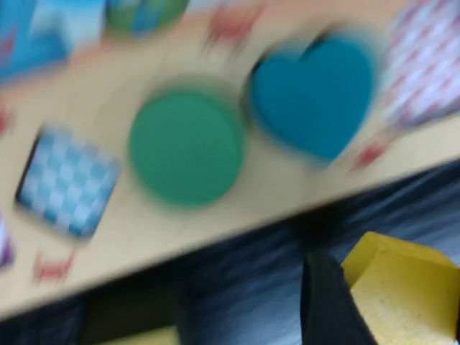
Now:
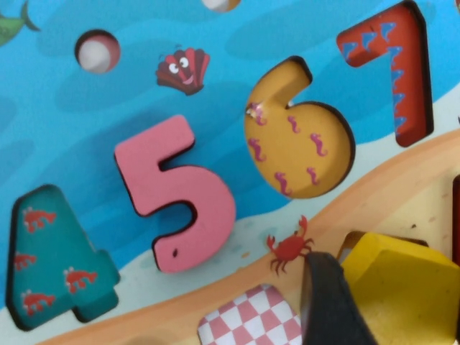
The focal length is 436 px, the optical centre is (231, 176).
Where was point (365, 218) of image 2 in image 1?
out of view
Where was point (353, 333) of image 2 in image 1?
on the gripper
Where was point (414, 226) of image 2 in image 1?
out of view
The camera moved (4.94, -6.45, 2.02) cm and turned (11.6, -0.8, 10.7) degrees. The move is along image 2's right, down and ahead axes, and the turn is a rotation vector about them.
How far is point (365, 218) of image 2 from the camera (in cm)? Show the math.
Same point in image 1: out of view, so can't triangulate
Depth ≈ 12.5 cm
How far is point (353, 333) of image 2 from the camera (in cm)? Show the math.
Same point in image 1: it moves with the camera, so can't triangulate
Depth ≈ 7.6 cm
